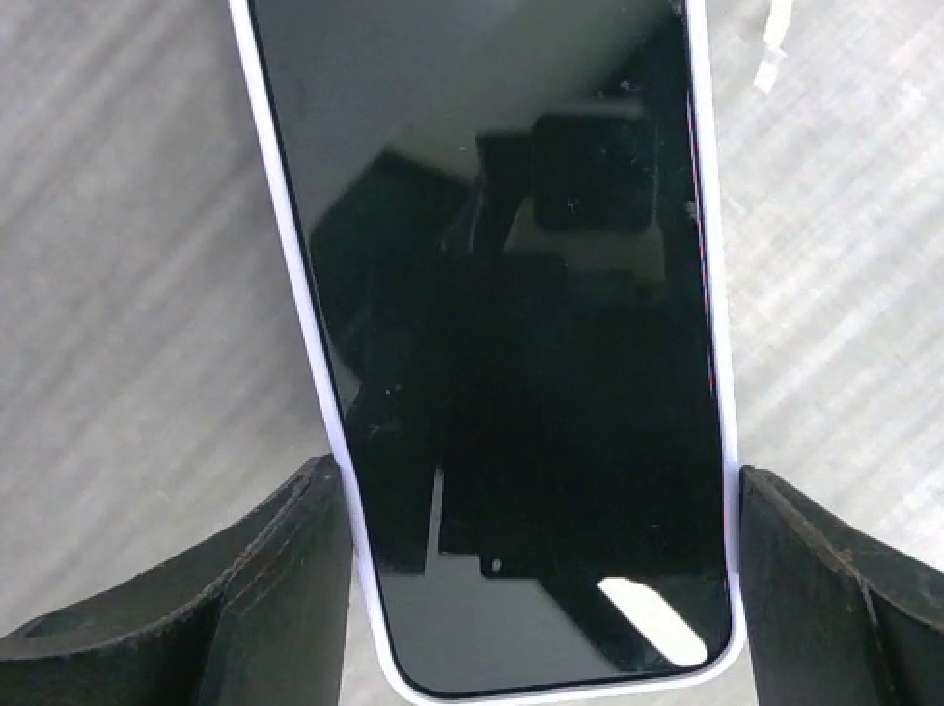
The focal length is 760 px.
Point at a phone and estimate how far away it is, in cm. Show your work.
Location: (483, 105)
Edge pixels: (302, 320), (723, 285)
Apparent size = √((723 − 302)² + (320 − 285)²) = 422 px
True size ≈ 7.4 cm
Distance = focal length × true size ÷ apparent size = 760 × 7.4 ÷ 422 = 13.3 cm
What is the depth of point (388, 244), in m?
0.128
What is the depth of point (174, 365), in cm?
15.1
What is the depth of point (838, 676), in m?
0.092
